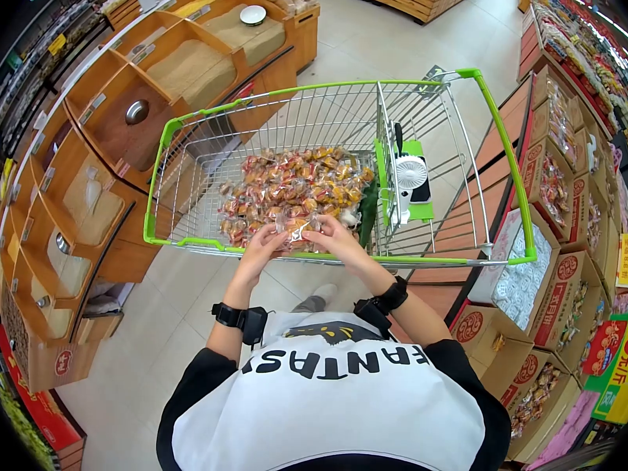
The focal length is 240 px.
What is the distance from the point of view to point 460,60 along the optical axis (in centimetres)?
153.2

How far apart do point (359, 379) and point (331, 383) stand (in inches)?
1.14

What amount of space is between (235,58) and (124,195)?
83.0 cm

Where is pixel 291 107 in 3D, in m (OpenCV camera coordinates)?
(-0.160, -0.870, 1.482)

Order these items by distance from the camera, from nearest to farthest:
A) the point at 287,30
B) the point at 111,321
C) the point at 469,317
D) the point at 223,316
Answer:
the point at 223,316 → the point at 469,317 → the point at 287,30 → the point at 111,321

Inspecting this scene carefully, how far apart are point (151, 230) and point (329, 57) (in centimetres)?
183.3

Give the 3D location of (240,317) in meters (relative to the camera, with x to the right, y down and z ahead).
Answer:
(-0.127, 0.142, 0.387)

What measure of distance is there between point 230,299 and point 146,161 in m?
0.847

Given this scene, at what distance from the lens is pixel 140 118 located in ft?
2.605

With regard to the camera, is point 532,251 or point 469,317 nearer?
point 532,251

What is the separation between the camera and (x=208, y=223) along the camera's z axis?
0.893 metres

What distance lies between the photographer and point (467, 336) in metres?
0.542

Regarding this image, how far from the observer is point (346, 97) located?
136.0 cm

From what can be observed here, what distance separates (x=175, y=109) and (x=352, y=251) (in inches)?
38.01

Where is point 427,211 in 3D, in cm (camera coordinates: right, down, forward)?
(33.5, -6.8, 65.6)

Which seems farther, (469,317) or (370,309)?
(469,317)

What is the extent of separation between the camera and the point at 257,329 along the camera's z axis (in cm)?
37.6

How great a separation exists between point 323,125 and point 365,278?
1.422 metres

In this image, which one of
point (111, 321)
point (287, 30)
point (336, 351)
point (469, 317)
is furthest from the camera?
point (111, 321)

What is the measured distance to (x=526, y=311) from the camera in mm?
548

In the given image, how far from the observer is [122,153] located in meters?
0.749

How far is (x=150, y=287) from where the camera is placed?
1353mm

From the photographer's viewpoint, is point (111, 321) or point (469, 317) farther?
point (111, 321)
